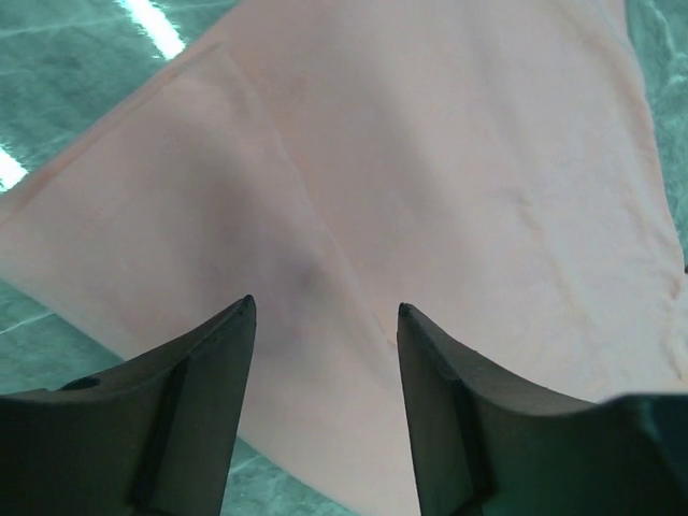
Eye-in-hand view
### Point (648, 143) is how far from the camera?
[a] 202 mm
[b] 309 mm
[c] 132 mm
[b]

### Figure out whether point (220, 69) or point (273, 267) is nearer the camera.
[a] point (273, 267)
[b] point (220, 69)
[b]

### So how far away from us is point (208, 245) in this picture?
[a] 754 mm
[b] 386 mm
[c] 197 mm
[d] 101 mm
[c]

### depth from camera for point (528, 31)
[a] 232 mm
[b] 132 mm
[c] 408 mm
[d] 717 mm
[a]

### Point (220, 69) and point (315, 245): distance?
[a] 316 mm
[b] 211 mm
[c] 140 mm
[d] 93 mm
[d]

